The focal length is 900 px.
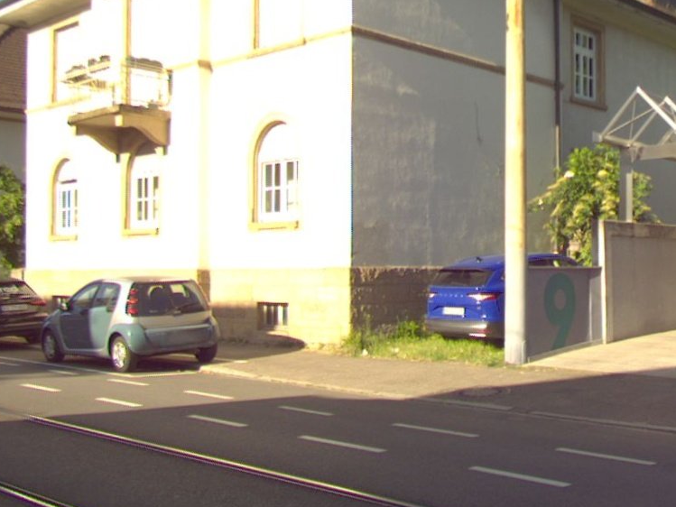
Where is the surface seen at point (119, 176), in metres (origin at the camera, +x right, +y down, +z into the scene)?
(-4.92, -1.74, 21.79)

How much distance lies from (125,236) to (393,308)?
736cm

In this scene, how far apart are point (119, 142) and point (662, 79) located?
49.8 feet

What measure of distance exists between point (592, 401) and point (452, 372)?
327cm

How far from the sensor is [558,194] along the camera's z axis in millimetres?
19469

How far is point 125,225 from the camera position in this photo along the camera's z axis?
2175cm

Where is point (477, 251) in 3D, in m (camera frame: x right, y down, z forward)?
(2.96, -0.04, 18.69)

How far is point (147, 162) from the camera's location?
21266 mm

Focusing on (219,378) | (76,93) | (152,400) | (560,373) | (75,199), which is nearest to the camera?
(152,400)

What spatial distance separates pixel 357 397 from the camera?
12.3 meters

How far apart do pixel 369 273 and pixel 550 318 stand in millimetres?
3895

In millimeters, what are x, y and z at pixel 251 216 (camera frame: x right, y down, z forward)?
(-1666, -737, 18563)

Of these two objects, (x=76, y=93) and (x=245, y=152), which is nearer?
(x=245, y=152)

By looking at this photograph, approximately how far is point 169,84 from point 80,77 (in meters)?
1.89

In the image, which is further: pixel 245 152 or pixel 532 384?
pixel 245 152

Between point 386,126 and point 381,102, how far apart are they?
0.46 metres

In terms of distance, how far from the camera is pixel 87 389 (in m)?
13.2

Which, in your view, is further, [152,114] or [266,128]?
[152,114]

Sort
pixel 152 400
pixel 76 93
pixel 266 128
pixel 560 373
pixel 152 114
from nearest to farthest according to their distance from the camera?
pixel 152 400 → pixel 560 373 → pixel 266 128 → pixel 152 114 → pixel 76 93

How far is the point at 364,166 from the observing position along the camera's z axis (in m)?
16.6

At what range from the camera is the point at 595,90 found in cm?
2336

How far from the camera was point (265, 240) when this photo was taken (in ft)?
59.5

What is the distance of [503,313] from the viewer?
1340 centimetres
